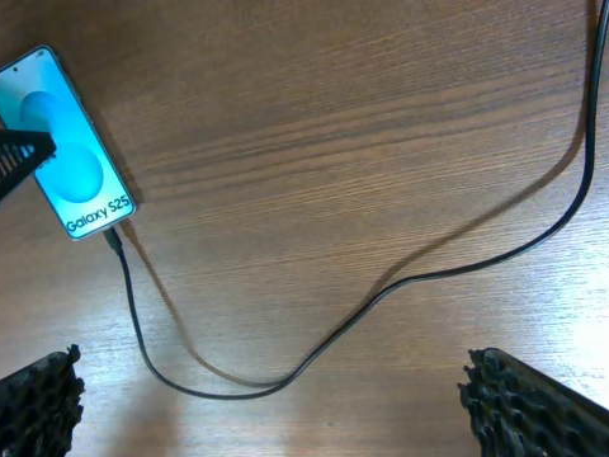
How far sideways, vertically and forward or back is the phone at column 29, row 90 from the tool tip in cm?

Approximately 20.0 cm to the left, 3.5 cm up and 27.3 cm forward.

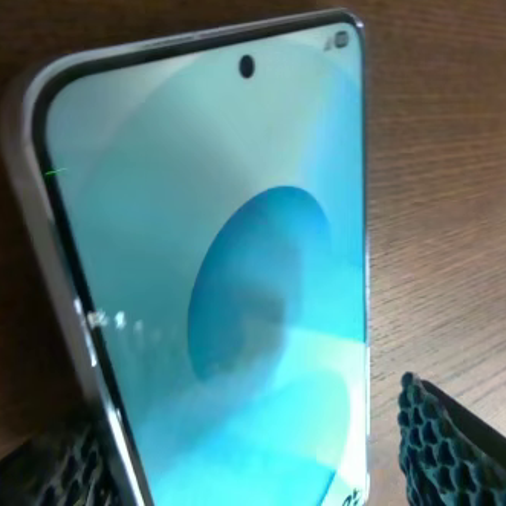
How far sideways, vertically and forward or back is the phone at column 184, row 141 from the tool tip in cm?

Approximately 1.1 cm to the left, 5.2 cm up and 0.0 cm forward.

